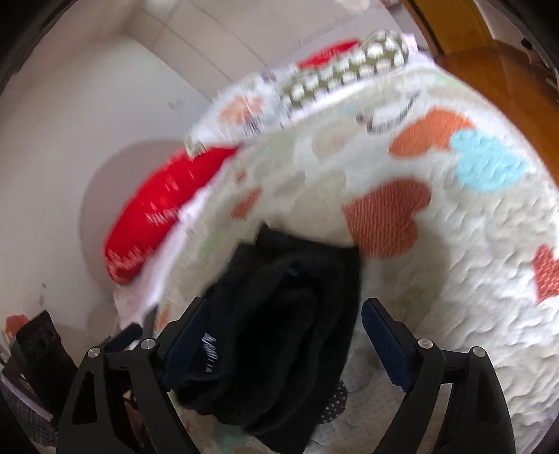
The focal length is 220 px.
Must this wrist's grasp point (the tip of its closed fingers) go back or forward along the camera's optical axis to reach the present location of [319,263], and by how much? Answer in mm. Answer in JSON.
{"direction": "forward", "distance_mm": 28}

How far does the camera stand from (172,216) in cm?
80.7

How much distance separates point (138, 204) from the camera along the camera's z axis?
76.4 cm

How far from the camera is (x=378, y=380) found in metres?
0.109

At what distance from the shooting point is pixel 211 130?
0.665 meters

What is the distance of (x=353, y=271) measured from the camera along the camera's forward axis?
159mm

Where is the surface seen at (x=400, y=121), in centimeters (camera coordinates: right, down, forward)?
(15.3, -15.9, 22.4)

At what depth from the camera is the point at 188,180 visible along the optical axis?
76.6 cm

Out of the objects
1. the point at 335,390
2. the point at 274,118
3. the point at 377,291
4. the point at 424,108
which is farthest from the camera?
the point at 274,118

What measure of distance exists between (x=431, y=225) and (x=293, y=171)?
0.259m

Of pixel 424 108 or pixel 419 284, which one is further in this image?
pixel 424 108

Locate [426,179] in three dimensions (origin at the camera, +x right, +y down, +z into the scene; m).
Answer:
(0.129, -0.056, 0.160)

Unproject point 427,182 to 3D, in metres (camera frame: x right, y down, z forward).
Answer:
(0.129, -0.053, 0.158)

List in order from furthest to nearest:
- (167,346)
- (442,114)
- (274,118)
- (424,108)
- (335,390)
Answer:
(274,118)
(424,108)
(442,114)
(335,390)
(167,346)

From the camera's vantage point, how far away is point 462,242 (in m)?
0.117

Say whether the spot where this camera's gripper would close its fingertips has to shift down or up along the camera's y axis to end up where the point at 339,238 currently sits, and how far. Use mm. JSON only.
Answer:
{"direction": "up", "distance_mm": 39}

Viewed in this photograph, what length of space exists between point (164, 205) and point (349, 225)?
80.0 centimetres

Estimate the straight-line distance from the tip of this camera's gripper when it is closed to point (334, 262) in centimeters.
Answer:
4.9

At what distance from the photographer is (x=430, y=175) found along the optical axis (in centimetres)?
15.9

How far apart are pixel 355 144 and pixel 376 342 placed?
0.265 m

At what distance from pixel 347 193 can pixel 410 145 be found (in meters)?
0.093

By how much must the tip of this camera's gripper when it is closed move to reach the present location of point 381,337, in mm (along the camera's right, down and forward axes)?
(43, 8, -45)

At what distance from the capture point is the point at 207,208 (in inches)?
23.34

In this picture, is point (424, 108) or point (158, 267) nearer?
point (424, 108)

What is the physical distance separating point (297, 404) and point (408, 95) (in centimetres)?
41.0

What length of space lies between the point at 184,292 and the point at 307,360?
338 millimetres

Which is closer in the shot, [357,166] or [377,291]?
[377,291]
